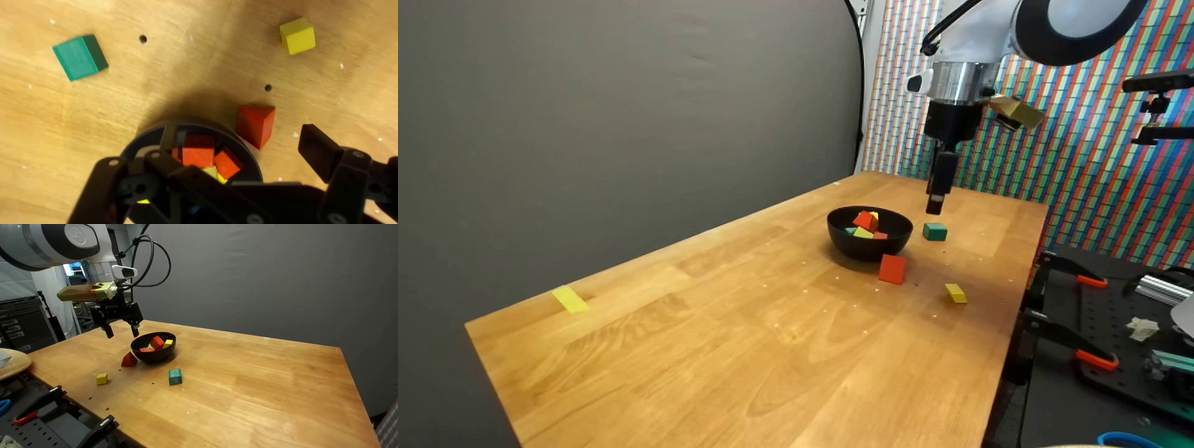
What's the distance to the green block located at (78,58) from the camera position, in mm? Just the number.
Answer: 246
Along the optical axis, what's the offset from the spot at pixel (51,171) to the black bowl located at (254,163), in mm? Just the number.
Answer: -79
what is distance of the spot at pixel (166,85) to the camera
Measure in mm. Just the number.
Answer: 283
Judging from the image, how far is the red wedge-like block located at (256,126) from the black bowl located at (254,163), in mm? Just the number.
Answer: 42
